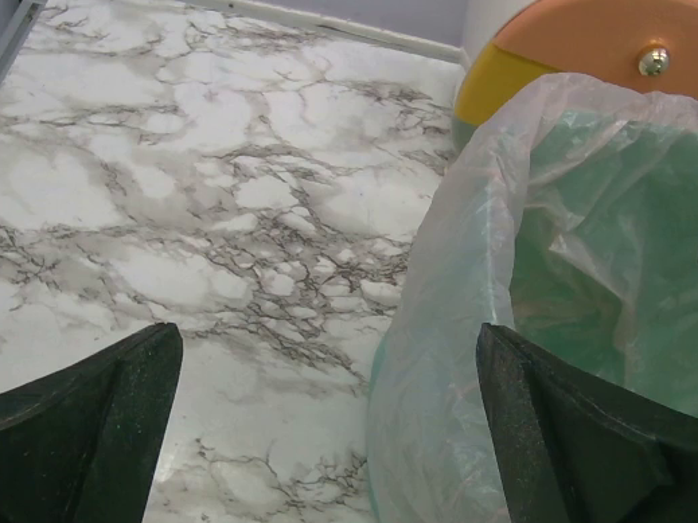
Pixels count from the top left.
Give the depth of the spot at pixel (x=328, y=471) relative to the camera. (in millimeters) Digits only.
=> 395
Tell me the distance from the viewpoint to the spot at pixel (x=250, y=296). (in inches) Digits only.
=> 17.8
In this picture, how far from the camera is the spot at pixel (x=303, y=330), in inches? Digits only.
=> 17.6
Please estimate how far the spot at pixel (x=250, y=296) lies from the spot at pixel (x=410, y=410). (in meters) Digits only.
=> 0.270
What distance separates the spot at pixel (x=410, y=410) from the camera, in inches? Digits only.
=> 8.1
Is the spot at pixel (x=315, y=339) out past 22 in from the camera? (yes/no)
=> no
